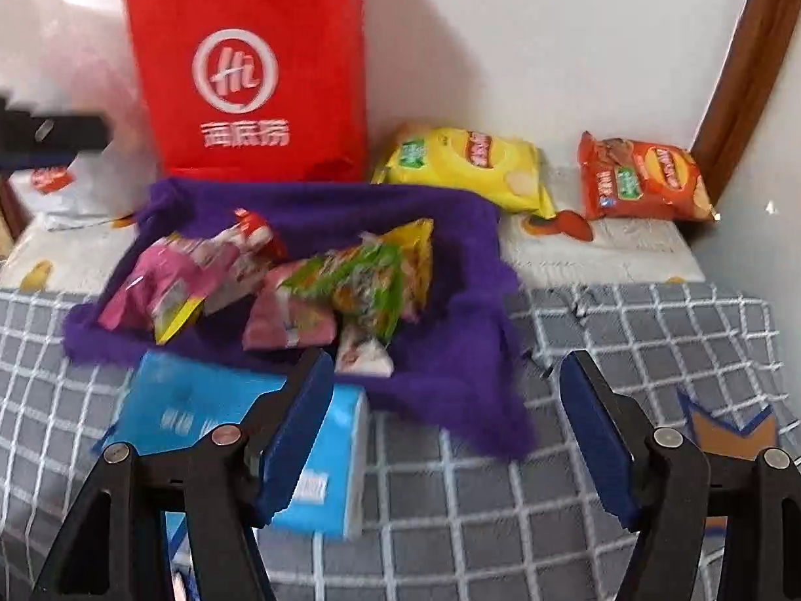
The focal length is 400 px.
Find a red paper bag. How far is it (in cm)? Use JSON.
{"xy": [248, 40], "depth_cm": 28.3}
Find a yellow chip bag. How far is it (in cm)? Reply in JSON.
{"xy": [503, 170], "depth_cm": 42.4}
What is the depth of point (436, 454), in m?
0.24
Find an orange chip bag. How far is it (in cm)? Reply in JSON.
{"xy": [626, 179], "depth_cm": 44.0}
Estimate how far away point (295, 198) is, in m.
0.38
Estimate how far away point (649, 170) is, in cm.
45.1
